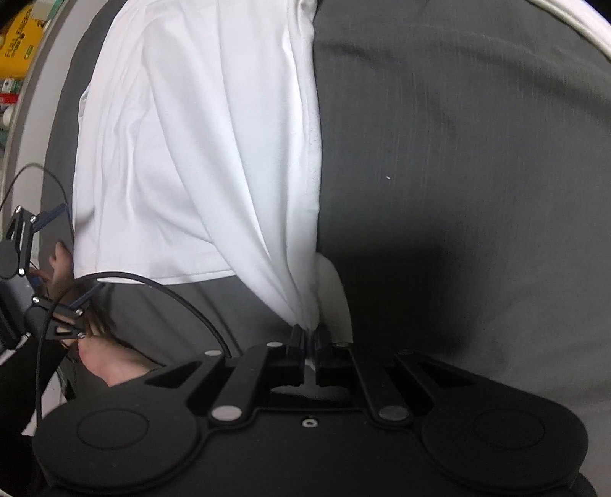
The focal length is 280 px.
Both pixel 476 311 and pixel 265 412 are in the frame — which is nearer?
pixel 265 412

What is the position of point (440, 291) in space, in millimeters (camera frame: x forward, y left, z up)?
(108, -52, -10)

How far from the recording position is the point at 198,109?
0.430 feet

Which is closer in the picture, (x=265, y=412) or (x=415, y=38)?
(x=265, y=412)

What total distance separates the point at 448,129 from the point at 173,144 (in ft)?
0.46

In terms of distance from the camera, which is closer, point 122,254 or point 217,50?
point 217,50

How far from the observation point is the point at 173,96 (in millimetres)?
136

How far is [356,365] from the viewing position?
0.270 ft

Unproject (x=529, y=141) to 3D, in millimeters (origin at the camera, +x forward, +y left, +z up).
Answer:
(81, -87, 50)

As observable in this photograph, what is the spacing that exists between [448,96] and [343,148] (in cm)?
5.2

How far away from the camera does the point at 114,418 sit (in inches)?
1.79

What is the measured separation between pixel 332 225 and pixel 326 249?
1.1 centimetres

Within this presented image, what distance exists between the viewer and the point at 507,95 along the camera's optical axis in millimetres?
81

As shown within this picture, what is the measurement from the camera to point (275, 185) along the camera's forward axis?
0.12 meters

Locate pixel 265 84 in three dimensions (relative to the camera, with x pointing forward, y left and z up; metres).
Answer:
(0.114, 0.022, 0.085)

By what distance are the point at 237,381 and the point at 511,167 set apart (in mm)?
121

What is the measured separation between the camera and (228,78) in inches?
4.75

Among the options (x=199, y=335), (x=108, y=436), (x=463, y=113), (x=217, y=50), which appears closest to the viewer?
(x=108, y=436)

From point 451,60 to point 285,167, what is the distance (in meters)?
0.09

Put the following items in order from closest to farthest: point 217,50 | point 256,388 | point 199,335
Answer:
1. point 256,388
2. point 217,50
3. point 199,335

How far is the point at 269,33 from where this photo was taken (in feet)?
0.36

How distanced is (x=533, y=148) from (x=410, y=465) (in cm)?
11.6

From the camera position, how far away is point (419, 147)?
0.10 metres
